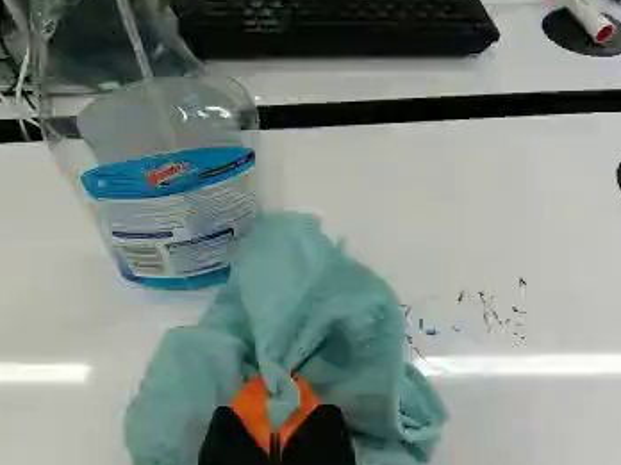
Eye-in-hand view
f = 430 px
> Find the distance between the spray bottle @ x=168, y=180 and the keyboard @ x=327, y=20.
~31.0 centimeters
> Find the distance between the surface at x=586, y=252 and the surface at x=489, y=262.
~7.4 centimeters
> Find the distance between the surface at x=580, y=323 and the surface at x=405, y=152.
~19.5 centimeters
